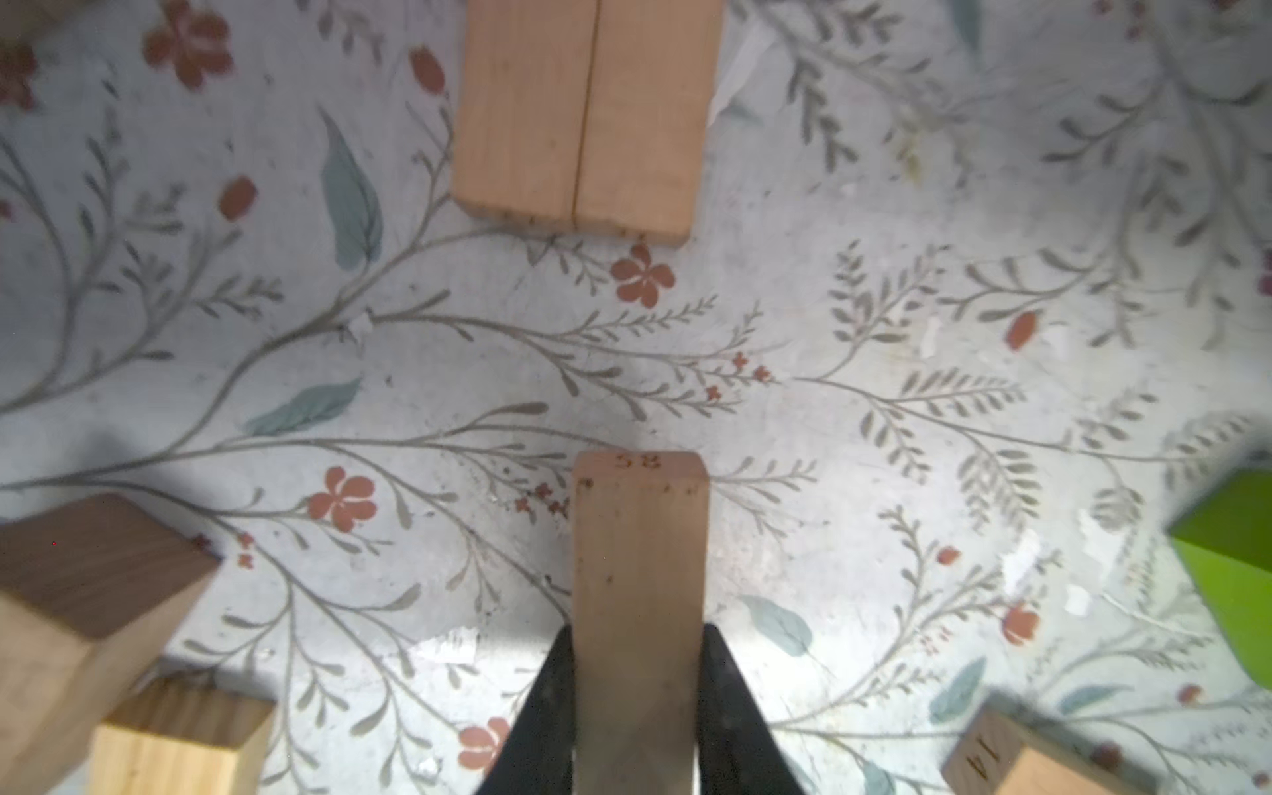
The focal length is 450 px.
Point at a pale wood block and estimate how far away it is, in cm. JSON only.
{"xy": [656, 56], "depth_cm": 8.8}
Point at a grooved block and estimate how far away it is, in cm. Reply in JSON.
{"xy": [527, 42], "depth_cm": 8.6}
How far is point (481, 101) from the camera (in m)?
0.087
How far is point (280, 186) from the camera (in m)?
0.098
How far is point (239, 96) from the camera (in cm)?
9.5
